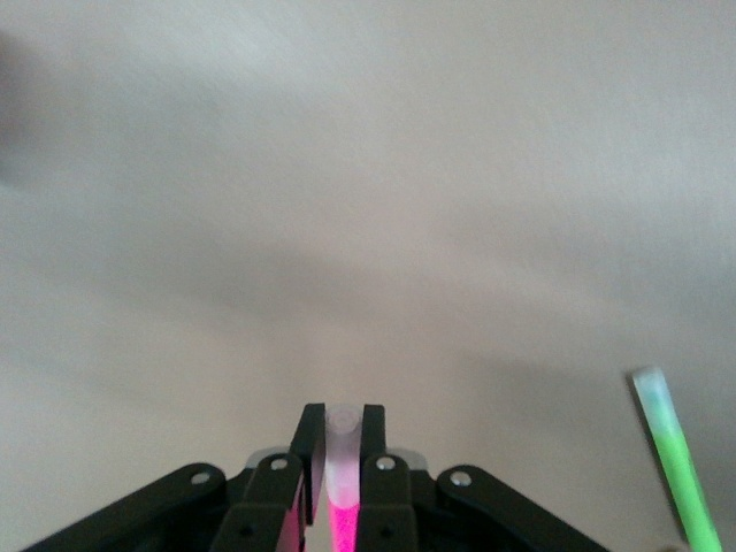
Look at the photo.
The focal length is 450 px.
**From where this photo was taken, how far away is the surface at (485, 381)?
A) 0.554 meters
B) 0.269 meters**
B)

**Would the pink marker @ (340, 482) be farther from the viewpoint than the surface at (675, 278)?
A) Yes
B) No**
B)

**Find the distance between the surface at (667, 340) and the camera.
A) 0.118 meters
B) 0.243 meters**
B)

